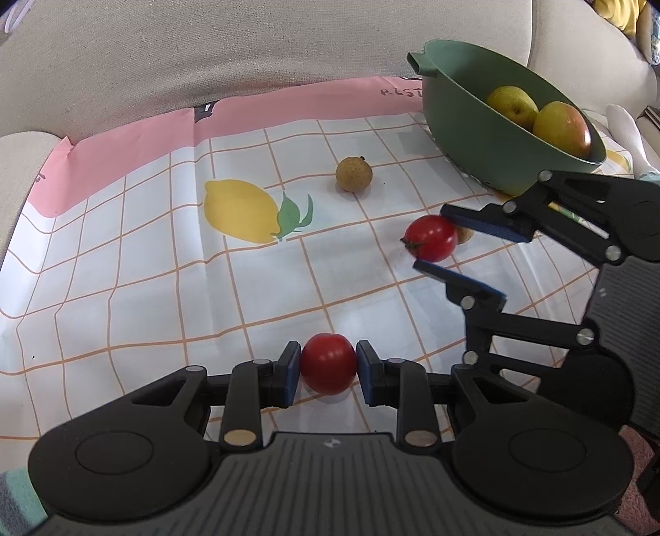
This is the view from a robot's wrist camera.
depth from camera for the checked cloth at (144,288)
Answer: 0.170 meters.
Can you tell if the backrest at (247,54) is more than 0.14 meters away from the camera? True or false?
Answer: True.
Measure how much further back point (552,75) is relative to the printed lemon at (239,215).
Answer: 0.187 meters.
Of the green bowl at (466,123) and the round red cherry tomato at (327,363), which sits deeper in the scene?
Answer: The green bowl.
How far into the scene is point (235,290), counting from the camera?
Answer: 0.176 meters.
